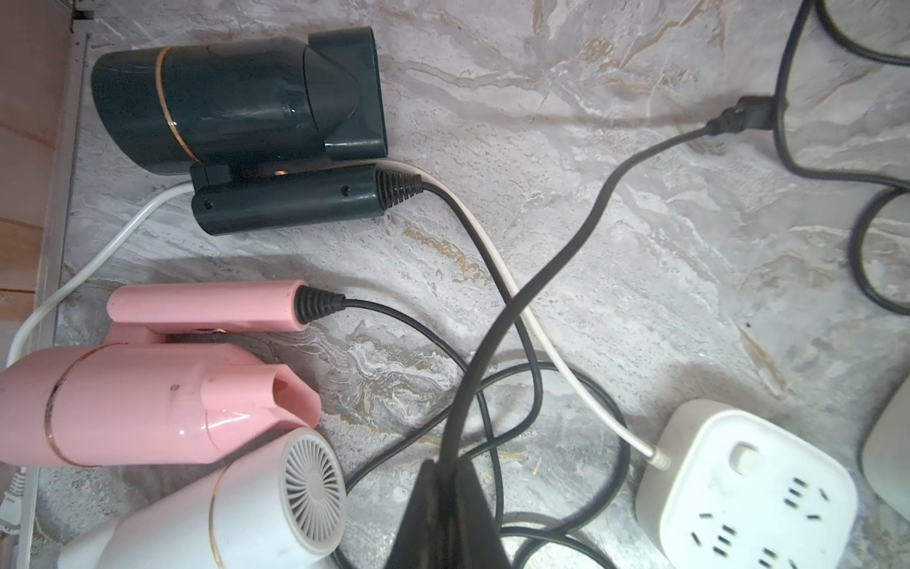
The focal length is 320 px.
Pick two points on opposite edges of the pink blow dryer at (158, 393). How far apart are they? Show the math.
Physical span ≈ 10.4 cm
Edges: (155, 285), (161, 463)
Span in the image = sqrt((161 - 155)^2 + (463 - 285)^2) = 178 px
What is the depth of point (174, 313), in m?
0.202
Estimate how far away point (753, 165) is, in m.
0.224
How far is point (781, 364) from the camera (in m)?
0.215
